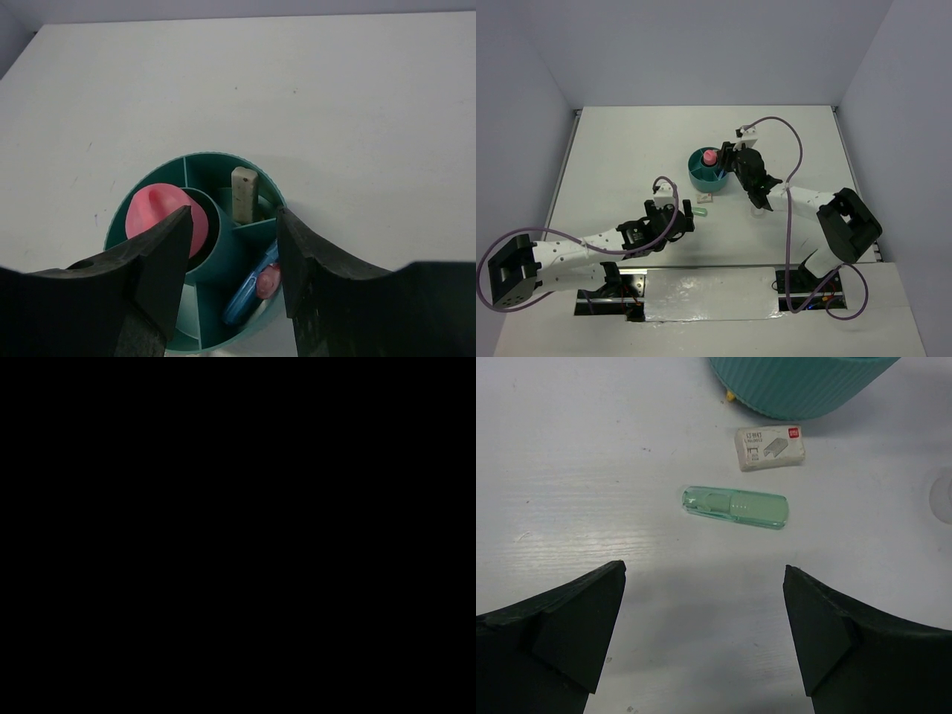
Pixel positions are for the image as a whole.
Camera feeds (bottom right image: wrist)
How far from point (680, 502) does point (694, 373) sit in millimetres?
111

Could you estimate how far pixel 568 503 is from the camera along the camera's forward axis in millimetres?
213

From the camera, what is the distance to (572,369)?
22.4cm

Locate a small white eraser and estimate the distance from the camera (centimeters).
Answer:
[771, 447], 23.4 centimeters

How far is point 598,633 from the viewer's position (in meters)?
0.12

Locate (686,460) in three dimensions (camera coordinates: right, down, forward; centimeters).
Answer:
(-2.2, -6.2, 23.4)

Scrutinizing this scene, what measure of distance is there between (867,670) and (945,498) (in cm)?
28.3

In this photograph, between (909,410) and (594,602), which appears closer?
(594,602)

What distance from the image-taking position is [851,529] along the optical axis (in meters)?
0.26

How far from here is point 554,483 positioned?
213mm

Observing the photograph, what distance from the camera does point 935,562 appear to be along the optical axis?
272 mm

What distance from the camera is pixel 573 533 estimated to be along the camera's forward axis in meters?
0.21

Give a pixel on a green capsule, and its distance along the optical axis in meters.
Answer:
[734, 506], 0.226 meters

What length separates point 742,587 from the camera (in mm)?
233

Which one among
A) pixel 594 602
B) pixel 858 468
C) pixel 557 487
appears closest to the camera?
pixel 594 602

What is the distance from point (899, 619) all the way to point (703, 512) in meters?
0.16

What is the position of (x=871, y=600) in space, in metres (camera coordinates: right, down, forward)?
(0.138, 0.055, 0.254)

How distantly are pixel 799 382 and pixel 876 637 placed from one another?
0.17 metres

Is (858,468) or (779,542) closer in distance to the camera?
(779,542)
